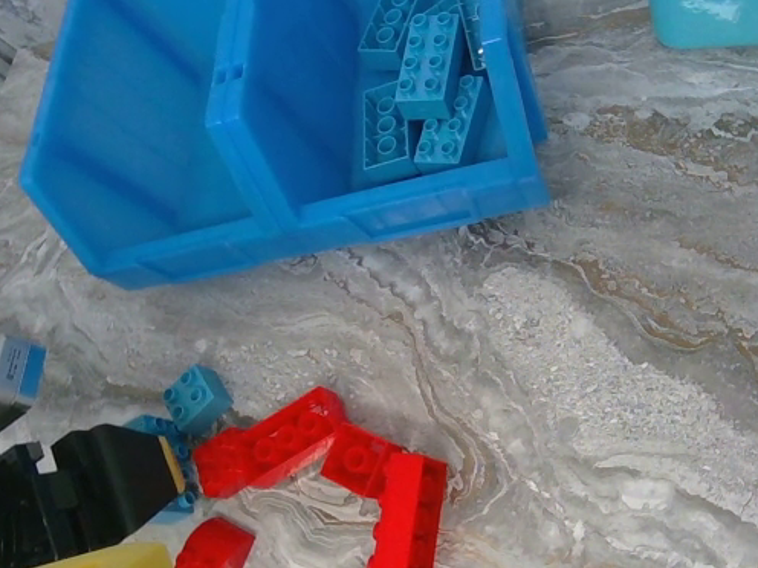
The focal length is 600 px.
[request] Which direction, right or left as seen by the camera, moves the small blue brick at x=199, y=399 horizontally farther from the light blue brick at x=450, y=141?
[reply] left
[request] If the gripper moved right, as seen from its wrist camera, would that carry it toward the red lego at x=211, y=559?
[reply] no
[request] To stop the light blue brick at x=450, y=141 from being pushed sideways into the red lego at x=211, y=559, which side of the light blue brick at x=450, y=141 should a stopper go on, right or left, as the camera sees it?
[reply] left
